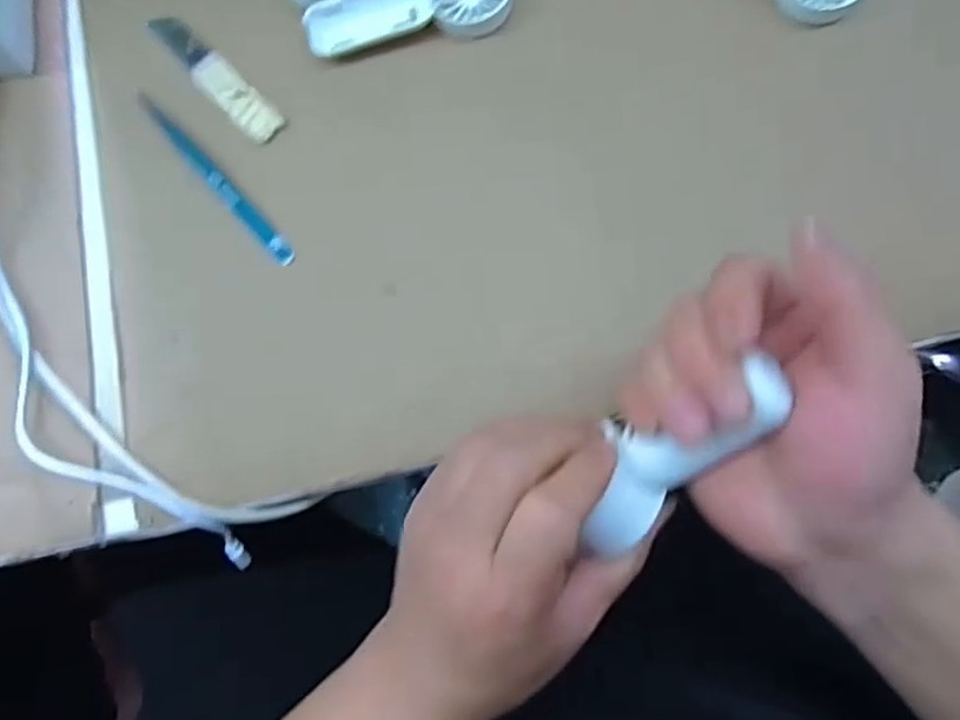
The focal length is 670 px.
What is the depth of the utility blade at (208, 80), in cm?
36.2
